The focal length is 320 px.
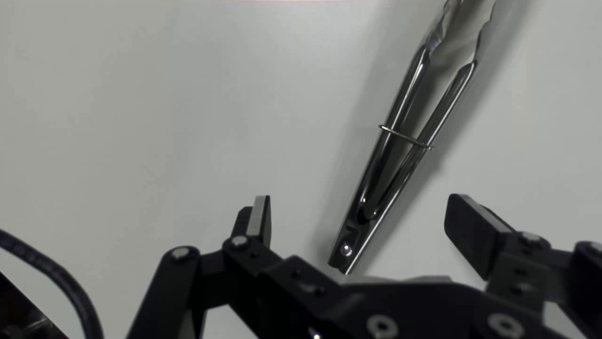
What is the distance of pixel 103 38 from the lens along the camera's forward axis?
0.782 ft

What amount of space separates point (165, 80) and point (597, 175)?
0.26m

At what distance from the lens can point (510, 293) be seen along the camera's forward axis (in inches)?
3.24

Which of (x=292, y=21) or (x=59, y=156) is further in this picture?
(x=59, y=156)

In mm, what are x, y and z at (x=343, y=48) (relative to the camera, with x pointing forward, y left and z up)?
(186, -27, 70)

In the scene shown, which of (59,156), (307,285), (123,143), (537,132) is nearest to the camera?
(307,285)

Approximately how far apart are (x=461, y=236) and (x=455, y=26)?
4.18 inches

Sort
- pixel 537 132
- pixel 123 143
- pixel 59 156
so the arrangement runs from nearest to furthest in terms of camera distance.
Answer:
pixel 537 132
pixel 123 143
pixel 59 156

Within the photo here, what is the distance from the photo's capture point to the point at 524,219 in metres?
0.17

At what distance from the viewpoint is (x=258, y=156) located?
0.682 feet

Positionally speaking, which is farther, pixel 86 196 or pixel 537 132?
pixel 86 196

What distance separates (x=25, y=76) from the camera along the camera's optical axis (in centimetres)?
26.6

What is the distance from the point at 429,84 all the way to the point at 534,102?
5.2 cm

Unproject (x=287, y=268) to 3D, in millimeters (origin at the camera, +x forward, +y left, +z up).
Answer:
(92, 2, -28)

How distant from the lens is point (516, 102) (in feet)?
0.53

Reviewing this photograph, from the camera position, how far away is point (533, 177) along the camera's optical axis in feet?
0.54

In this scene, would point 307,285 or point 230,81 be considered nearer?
point 307,285

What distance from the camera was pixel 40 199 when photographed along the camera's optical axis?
0.27 meters

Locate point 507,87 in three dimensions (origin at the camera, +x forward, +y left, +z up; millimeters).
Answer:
(163, -107, 41)

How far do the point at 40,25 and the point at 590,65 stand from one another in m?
0.36

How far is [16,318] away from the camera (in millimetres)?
361

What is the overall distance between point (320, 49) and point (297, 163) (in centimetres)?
6.9

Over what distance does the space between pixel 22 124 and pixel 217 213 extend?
197 mm
